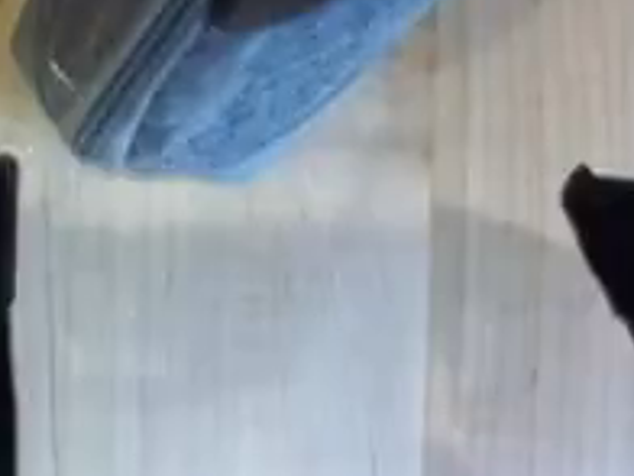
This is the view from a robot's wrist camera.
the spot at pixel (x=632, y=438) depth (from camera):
321 mm.
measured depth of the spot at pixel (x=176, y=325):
315 mm.
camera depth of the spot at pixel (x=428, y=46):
324 mm.
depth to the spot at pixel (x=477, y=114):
324 mm.
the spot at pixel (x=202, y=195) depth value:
318 mm.
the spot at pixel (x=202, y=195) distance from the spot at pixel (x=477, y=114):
74 mm.
